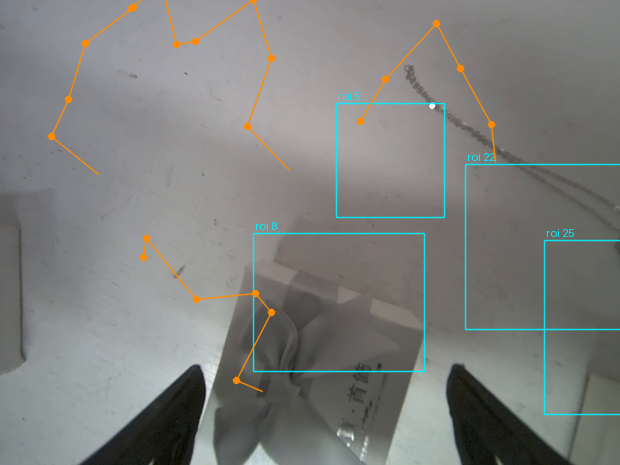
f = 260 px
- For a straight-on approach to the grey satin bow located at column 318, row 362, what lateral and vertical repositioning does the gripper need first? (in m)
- 0.004 metres left, then 0.001 metres up
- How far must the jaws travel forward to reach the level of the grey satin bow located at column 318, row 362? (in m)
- 0.005 metres
